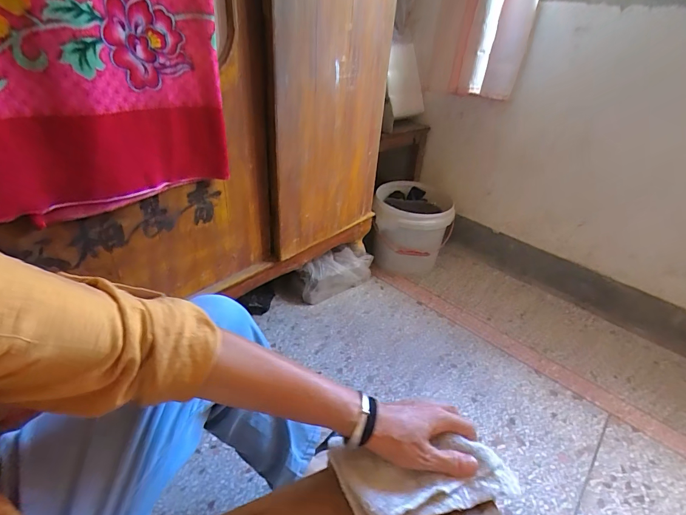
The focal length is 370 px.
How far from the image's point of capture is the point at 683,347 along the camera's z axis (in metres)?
1.094

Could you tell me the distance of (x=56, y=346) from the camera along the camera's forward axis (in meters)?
0.243

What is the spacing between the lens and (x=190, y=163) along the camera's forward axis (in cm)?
64.8

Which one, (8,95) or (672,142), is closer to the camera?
(8,95)

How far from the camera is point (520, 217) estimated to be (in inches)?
50.66

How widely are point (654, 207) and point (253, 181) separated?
1.134 m

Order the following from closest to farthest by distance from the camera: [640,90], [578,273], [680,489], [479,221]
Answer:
1. [680,489]
2. [640,90]
3. [578,273]
4. [479,221]

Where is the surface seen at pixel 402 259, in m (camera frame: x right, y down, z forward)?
(0.202, 0.007, 1.267)

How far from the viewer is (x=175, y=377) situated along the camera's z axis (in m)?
0.321

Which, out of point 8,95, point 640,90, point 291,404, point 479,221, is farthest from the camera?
point 479,221

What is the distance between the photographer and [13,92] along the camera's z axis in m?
0.444

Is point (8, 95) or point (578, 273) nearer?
point (8, 95)

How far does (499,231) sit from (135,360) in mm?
1273

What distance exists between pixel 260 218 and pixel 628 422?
1.002 m

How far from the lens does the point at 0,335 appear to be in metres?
0.215

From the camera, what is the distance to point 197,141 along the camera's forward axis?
2.082 feet

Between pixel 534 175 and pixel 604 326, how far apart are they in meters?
0.529

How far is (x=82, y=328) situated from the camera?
0.859ft

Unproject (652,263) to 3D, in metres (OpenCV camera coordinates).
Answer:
(0.913, 0.017, 1.104)

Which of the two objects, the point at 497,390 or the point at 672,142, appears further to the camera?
the point at 672,142

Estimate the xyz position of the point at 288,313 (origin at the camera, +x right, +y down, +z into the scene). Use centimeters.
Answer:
(-16.1, 16.5, 111.0)

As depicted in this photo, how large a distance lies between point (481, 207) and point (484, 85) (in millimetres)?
411

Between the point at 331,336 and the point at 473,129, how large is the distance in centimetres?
87.4
